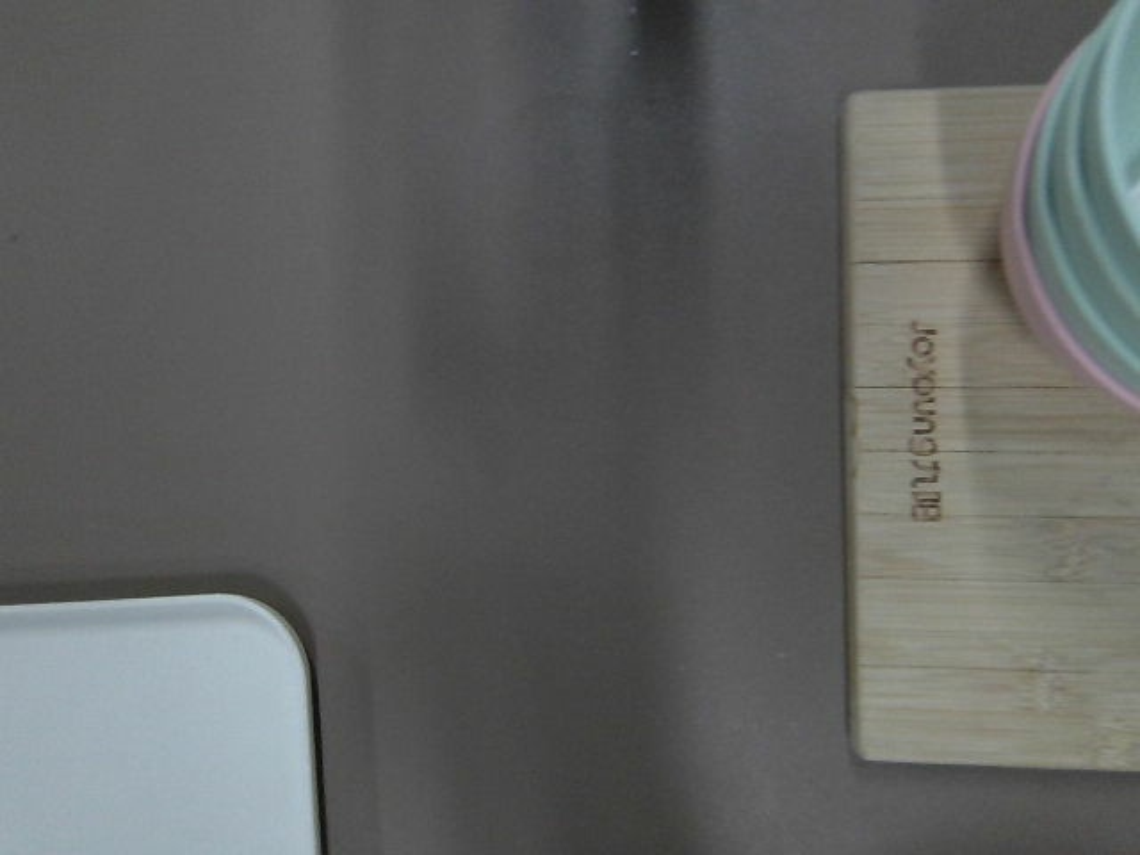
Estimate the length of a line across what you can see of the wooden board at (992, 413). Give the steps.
Physical size ≈ 23.6 cm
Edge pixels: (988, 90), (997, 763)
Apparent size = √((997 - 988)² + (763 - 90)²) = 673 px
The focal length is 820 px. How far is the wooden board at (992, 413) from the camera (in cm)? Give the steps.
Distance = focal length · physical size / apparent size = 820 · 23.6 / 673 = 28.8 cm
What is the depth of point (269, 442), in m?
0.331
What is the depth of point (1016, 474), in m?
0.285
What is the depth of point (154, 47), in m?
0.343
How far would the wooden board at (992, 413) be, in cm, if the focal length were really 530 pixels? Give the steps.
Distance = focal length · physical size / apparent size = 530 · 23.6 / 673 = 18.6 cm
